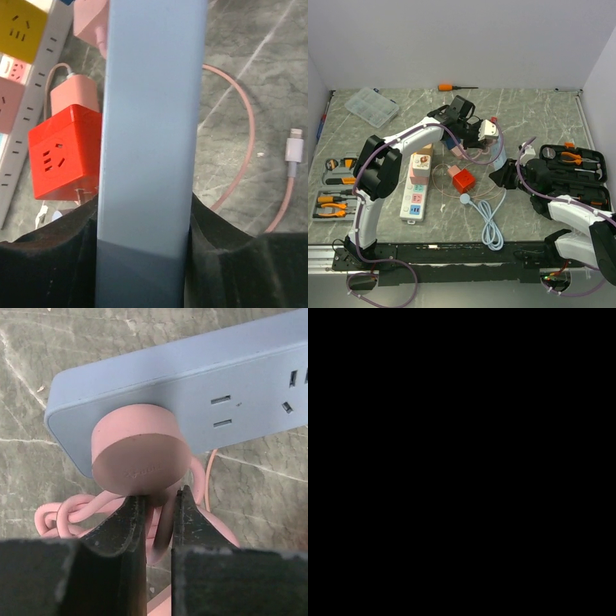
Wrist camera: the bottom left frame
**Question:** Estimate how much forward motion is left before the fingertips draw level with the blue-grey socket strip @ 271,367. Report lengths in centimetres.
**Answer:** Roughly 0.8cm.

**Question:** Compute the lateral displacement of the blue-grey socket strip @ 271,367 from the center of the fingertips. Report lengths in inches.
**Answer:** 1.5in to the right.

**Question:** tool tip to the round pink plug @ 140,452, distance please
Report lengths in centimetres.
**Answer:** Roughly 5.6cm.

